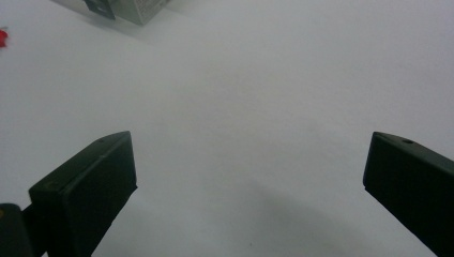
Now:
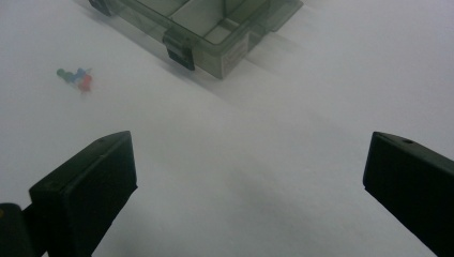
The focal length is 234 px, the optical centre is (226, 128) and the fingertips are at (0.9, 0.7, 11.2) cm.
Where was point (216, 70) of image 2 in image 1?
[134, 15]
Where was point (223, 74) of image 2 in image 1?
[141, 19]
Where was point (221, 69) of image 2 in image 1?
[137, 13]
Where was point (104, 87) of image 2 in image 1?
[21, 42]
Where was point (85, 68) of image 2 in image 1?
[1, 26]
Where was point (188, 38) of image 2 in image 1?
out of view
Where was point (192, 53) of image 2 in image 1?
[108, 1]
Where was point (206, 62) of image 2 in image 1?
[124, 10]
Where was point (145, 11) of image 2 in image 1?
out of view
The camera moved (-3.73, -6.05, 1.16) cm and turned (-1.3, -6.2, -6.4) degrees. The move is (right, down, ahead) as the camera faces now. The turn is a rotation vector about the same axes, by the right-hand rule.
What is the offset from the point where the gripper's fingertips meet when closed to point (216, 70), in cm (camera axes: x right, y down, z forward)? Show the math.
Match in image 1: (134, 15)
Lens distortion: small
Without the rotation = (134, 15) rotated by (1.3, 6.2, 6.4) degrees = (174, 4)
Disparity in y = 4 − 70 = -66 px
Pixels from centre = 4 − 128 = -124 px
Depth = (focal length × move down − pixels from centre × move ahead) ÷ disparity = (234 × (-6.05) − (-124) × 1.16) ÷ (-66) = (-1415.7 − (-143.84)) ÷ (-66) = -1271.86 ÷ (-66) = 19.3 cm
Right of the camera = (x − centre x) × depth ÷ focal length = (216 − 226) × 19.3 ÷ 234 = -0.8 cm
Down from the camera = (y − centre y) × depth ÷ focal length = (70 − 128) × 19.3 ÷ 234 = -4.8 cm
Offset = (right, down, depth) − fingertips = (-0.8, -4.8, 19.3) − (0.9, 0.7, 11.2) = (-1.7, -5.5, 8.1) cm
Would the fingertips close on that exact spot? no
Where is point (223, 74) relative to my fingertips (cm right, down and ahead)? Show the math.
Match in image 1: (141, 19)
Lens distortion: small
Without the rotation = (141, 19) rotated by (1.3, 6.2, 6.4) degrees = (180, 9)
Disparity in y = 9 − 74 = -65 px
Pixels from centre = 9 − 128 = -119 px
Depth = (focal length × move down − pixels from centre × move ahead) ÷ disparity = (234 × (-6.05) − (-119) × 1.16) ÷ (-65) = (-1415.7 − (-138.04)) ÷ (-65) = -1277.66 ÷ (-65) = 19.7 cm
Right of the camera = (x − centre x) × depth ÷ focal length = (223 − 226) × 19.7 ÷ 234 = -0.3 cm
Down from the camera = (y − centre y) × depth ÷ focal length = (74 − 128) × 19.7 ÷ 234 = -4.5 cm
Offset = (right, down, depth) − fingertips = (-0.3, -4.5, 19.7) − (0.9, 0.7, 11.2) = (-1.2, -5.2, 8.5) cm
Would the fingertips close on that exact spot? no
